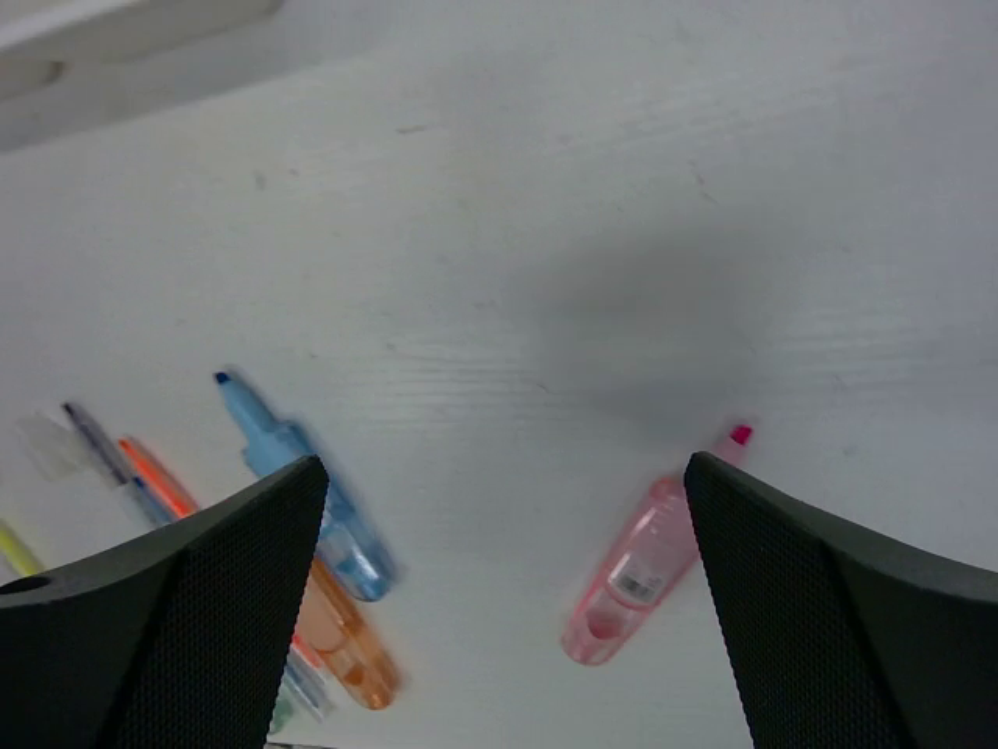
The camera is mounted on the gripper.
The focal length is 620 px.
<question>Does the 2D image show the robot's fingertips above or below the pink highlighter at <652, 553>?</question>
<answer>above</answer>
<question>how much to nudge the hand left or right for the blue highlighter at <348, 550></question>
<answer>6.6 centimeters left</answer>
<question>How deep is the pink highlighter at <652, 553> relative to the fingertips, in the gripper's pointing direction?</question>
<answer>roughly 1.3 centimeters</answer>
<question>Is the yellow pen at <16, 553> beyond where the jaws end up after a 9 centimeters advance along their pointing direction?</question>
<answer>no</answer>
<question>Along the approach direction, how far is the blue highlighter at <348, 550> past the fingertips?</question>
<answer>roughly 2.8 centimeters</answer>
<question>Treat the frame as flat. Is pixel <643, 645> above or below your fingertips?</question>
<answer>below</answer>
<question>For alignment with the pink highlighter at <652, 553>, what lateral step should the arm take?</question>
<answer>5.2 centimeters right</answer>
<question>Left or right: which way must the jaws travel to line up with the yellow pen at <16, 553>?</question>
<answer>left</answer>
